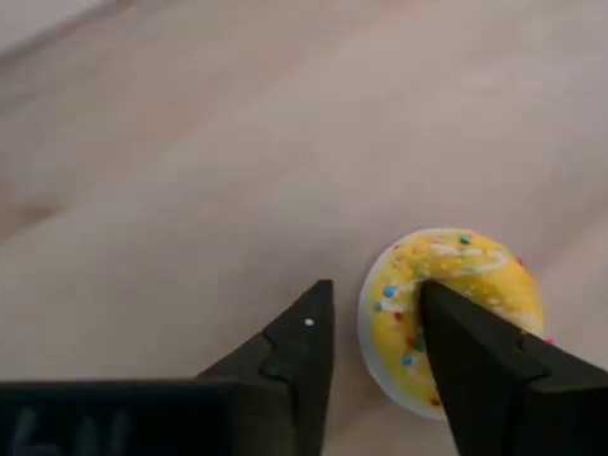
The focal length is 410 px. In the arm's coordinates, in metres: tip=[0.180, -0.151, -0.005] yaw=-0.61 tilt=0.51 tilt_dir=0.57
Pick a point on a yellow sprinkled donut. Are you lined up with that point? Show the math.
Yellow sprinkled donut: at (447, 255)
Going straight down, the gripper lands at: (380, 303)
Gap right in the picture: about 0.015 m
Gap up in the picture: about 0.013 m
Picture right, in the arm's axes = (cos(yaw), sin(yaw)) = (cos(-0.61), sin(-0.61)) = (0.820, -0.573)
Picture up, in the arm's axes = (-sin(yaw), cos(yaw)) = (0.573, 0.820)
Move = gap right * picture right + gap up * picture up = 0.015 * (0.820, -0.573) + 0.013 * (0.573, 0.820) = (0.020, 0.002) m
New position = tip + move = (0.180, -0.151) + (0.020, 0.002) = (0.200, -0.149) m
Distance to move = sqrt(0.020^2 + 0.002^2) = 0.02010 m
Lined up (within 0.02 m)? 0.02010 >= 0.02, so no
